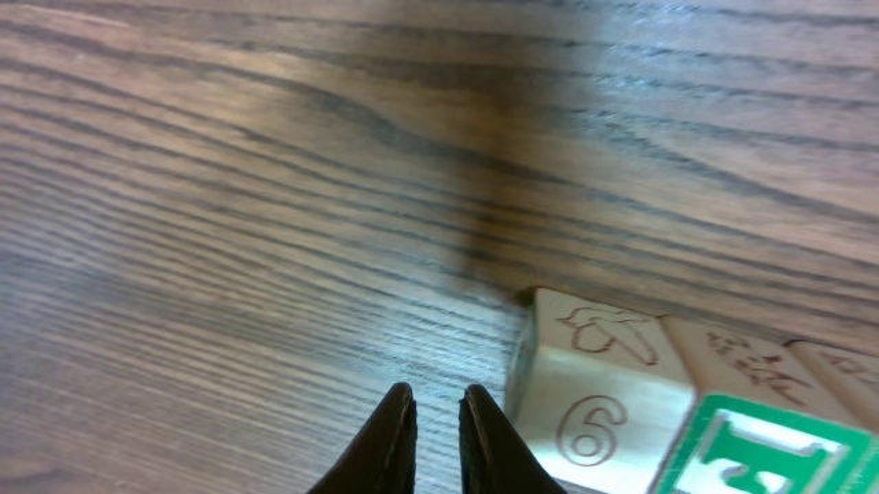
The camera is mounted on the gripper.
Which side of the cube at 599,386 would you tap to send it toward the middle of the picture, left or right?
right
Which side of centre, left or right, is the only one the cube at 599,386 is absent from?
left
